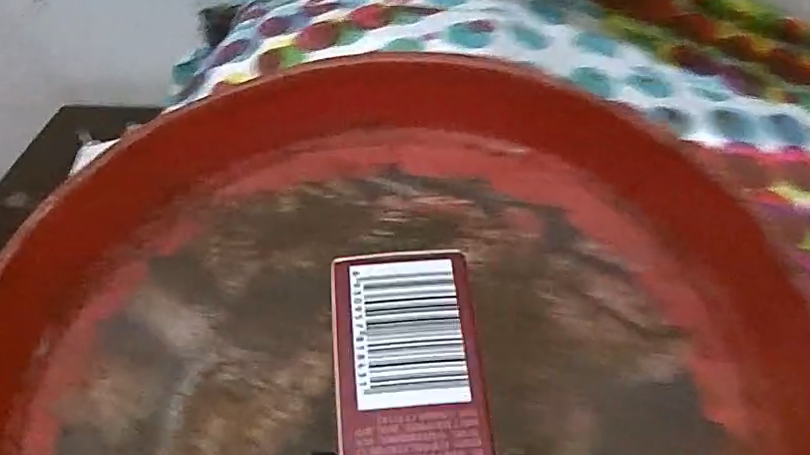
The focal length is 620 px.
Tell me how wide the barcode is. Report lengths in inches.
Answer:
0.8 inches.
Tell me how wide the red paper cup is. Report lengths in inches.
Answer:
Not in frame.
